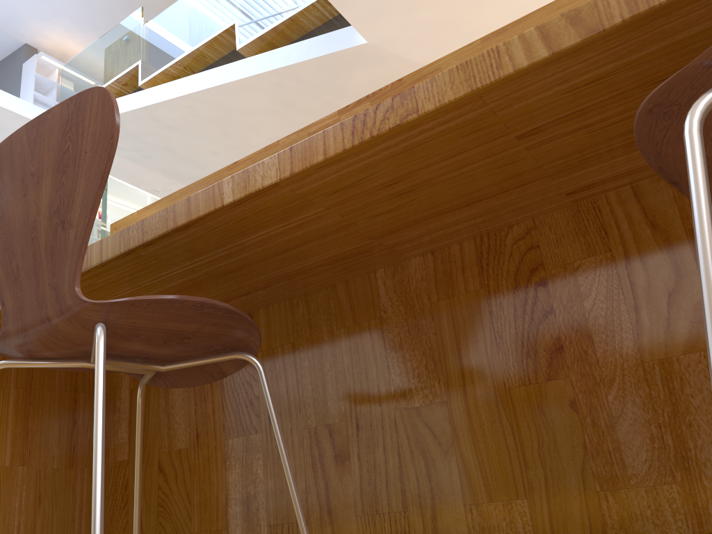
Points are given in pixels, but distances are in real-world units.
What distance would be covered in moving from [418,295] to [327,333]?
24 cm

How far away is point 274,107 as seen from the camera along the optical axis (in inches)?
253

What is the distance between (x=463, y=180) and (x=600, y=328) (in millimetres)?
349

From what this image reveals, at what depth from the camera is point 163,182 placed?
915 cm

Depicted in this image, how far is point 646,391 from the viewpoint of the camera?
0.98 meters

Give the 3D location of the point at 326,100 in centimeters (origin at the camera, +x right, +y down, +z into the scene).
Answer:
(-30, -166, 616)

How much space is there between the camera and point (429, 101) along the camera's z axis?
793 millimetres

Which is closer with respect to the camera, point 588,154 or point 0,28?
point 588,154

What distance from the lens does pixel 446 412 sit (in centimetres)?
116

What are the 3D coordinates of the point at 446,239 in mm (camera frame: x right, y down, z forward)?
(176, -54, 1207)

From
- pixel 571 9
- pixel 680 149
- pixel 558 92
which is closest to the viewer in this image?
pixel 680 149

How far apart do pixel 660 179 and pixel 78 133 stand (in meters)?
0.92

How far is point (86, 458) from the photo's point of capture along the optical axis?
1.62 meters

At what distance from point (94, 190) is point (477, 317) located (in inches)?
27.8

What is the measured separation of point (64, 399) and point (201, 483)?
455mm

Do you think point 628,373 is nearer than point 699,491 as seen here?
No

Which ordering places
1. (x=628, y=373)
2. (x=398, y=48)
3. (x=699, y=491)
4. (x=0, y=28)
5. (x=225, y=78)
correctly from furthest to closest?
1. (x=0, y=28)
2. (x=225, y=78)
3. (x=398, y=48)
4. (x=628, y=373)
5. (x=699, y=491)

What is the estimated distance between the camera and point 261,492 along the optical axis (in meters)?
1.37

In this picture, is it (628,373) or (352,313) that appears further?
(352,313)

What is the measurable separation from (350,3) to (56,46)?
22.9 ft

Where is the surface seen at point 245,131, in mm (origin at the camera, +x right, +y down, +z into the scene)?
(-1272, -1561, 7119)

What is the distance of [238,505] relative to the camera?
1.39 meters

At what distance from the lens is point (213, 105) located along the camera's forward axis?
6.53 metres
